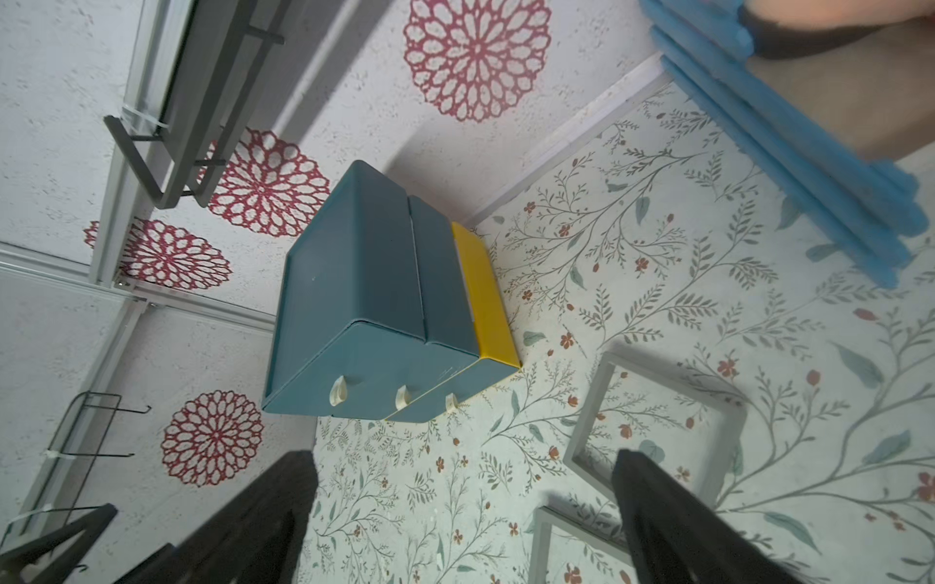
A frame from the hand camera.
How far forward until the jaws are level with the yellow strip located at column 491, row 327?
27 centimetres.
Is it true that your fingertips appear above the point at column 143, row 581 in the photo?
Yes.
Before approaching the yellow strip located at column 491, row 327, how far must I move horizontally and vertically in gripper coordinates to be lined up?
Right 3 centimetres and down 13 centimetres.
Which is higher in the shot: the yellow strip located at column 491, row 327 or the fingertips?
The yellow strip located at column 491, row 327.
